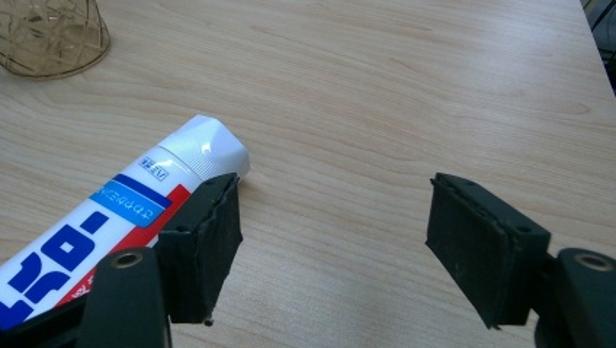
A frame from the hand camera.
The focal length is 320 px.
distance camera the surface at [507, 45]
Measure in m.
Answer: 0.26 metres
Estimate depth: the surface at [456, 316]. Measure in m.
Answer: 0.13 metres
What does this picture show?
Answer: Two black gripper fingers are held over a light wood-grain table, with a white, red and blue tube on the left and part of a woven wire-like object in the top left corner.
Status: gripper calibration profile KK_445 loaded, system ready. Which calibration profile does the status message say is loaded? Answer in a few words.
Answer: KK_445
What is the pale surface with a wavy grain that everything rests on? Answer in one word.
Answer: Table
Taking 0.4 metres as the threshold, is the point seen at [50, 36] beyond it from the camera? Reply YES or NO.
Answer: NO
For the tube seen at [131, 210] and the surface at [484, 86], whose distance to the camera is larger?
Answer: the surface at [484, 86]
